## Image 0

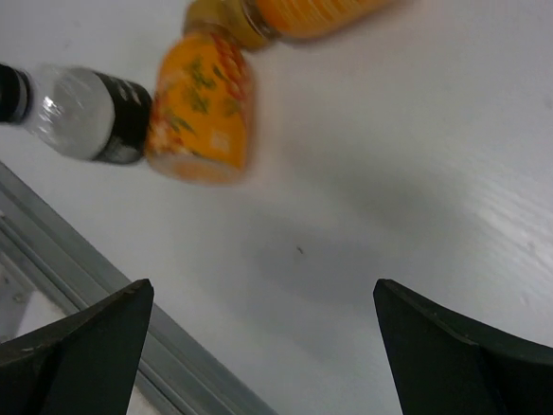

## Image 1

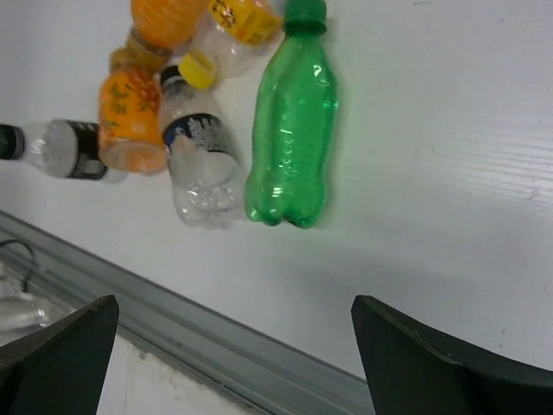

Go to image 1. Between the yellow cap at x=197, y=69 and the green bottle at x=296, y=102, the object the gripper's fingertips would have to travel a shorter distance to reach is the green bottle.
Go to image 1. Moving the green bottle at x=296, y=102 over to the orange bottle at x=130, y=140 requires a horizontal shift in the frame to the left.
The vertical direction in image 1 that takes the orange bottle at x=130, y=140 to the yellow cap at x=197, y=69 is up.
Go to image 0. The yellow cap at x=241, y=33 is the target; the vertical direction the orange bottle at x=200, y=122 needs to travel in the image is up.
